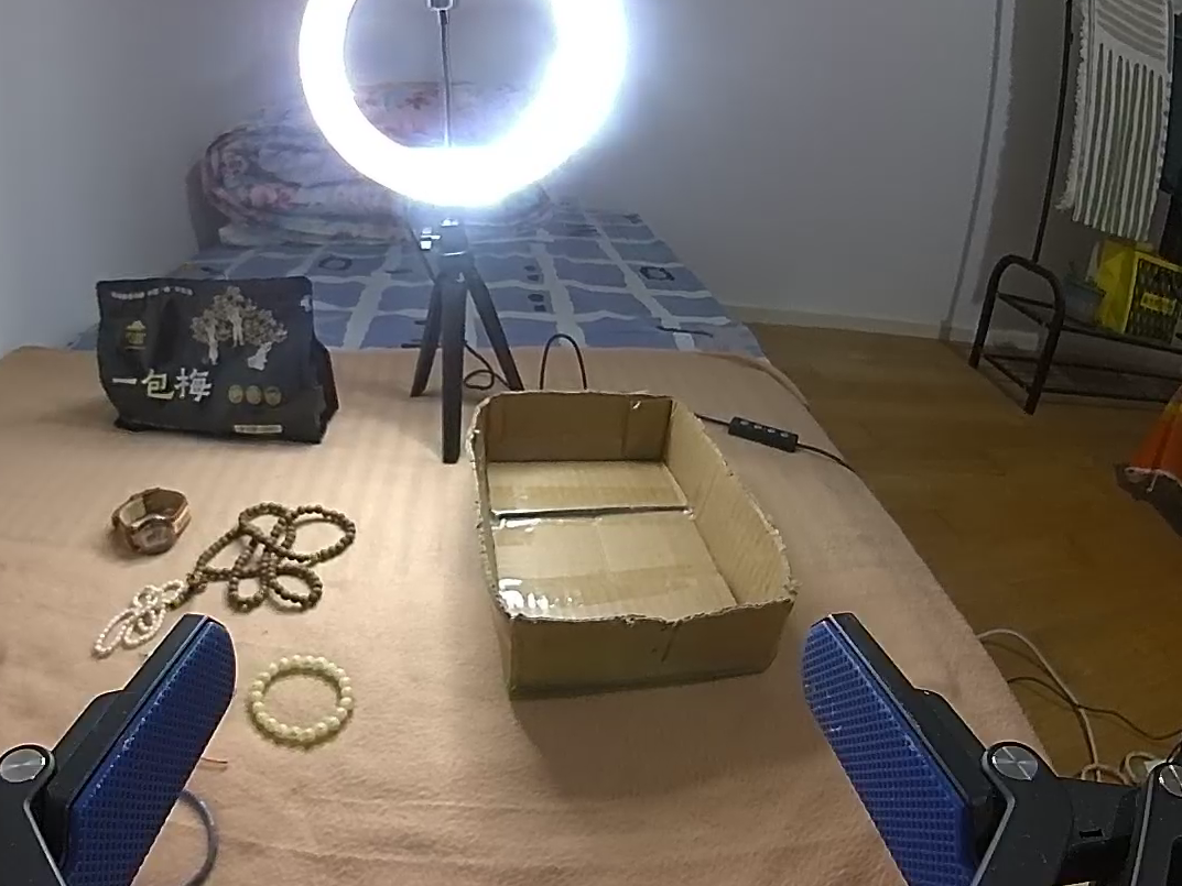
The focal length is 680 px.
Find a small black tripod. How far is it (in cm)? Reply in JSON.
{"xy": [455, 274], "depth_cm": 57.3}
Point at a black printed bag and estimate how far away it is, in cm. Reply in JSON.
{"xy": [216, 359], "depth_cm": 57.0}
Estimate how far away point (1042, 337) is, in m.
1.93
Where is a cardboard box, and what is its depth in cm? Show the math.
Pixel: (632, 567)
Endpoints: (484, 550), (766, 518)
Size in the image = √((766 − 484)² + (550 − 518)²) = 284 px
Real size ≈ 19.1 cm
Depth = focal length × real size ÷ size in the image = 680 × 19.1 ÷ 284 = 45.7 cm
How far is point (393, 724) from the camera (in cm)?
33.2
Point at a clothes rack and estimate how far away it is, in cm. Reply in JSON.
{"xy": [1097, 383], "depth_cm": 162.3}
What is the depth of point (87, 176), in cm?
84.9
